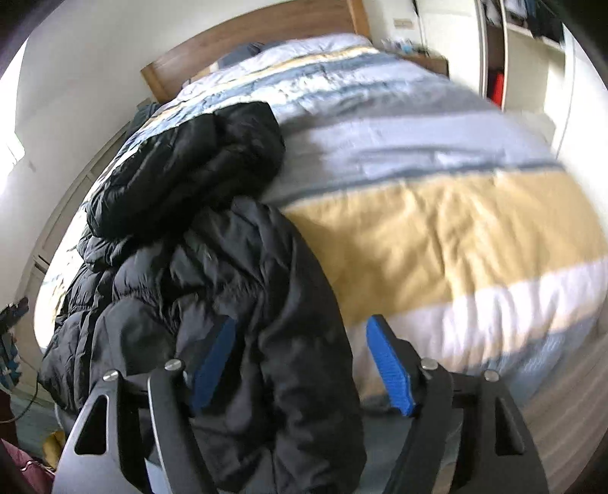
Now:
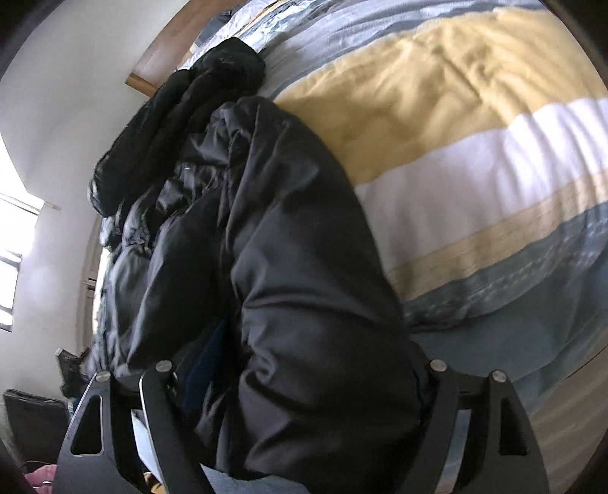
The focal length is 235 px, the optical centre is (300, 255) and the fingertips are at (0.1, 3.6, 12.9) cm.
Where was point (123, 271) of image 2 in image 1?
[134, 325]
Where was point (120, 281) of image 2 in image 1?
[128, 332]
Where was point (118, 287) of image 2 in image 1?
[125, 337]
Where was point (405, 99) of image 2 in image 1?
[392, 261]
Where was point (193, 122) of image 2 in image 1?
[214, 196]
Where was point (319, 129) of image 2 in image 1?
[324, 263]
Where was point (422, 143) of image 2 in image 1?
[391, 307]
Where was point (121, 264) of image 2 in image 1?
[130, 315]
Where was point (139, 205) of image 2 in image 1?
[151, 261]
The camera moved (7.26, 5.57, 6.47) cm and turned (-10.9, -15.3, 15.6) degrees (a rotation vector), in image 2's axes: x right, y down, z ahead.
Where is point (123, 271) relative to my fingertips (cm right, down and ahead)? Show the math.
Same point in image 1: (134, 325)
Lens distortion: too large to triangulate
Depth by eye ~ 17.6 cm
Right of the camera ~ -16.9 cm
Down from the camera ~ 1.5 cm
Offset = (right, down, depth) - fingertips = (-16.9, 1.5, 17.6) - (0.1, 3.6, 12.9) = (-17.0, -2.1, 4.7) cm
Between the fingers? no
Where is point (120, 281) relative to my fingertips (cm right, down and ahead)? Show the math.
Same point in image 1: (128, 332)
Lens distortion: too large to triangulate
Depth by eye ~ 17.3 cm
Right of the camera ~ -17.2 cm
Down from the camera ~ 2.4 cm
Offset = (right, down, depth) - fingertips = (-17.2, 2.4, 17.3) - (0.1, 3.6, 12.9) = (-17.3, -1.2, 4.4) cm
Between the fingers? no
